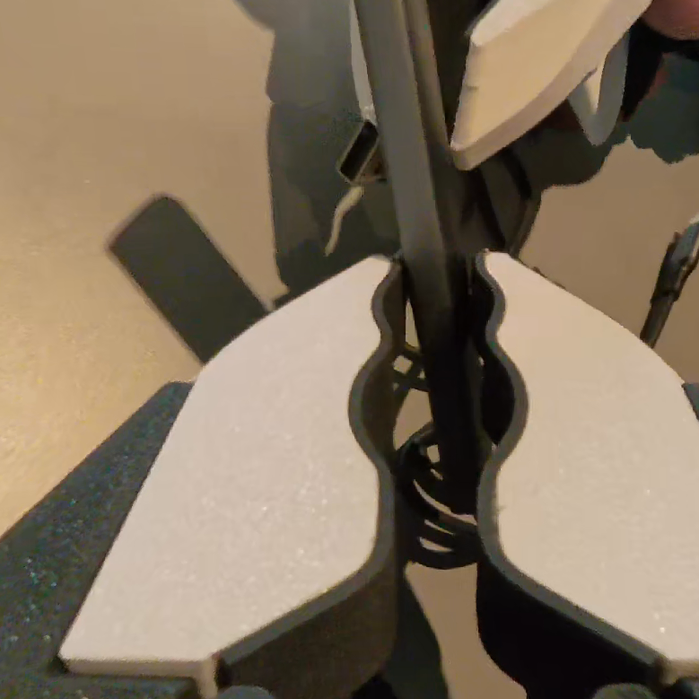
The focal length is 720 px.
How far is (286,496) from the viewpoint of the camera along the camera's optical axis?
0.080 m

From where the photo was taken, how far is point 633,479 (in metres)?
0.077

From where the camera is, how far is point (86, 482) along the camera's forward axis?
0.084 meters

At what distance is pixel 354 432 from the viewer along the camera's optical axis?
87mm

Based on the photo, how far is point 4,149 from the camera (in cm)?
16.3

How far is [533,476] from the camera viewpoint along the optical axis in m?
0.079

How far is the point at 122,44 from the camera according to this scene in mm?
186

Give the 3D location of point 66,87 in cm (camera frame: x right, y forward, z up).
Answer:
(-6.3, 17.5, 6.1)

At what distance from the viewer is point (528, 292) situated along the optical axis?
0.109 m

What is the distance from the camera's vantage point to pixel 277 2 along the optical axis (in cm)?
21.7
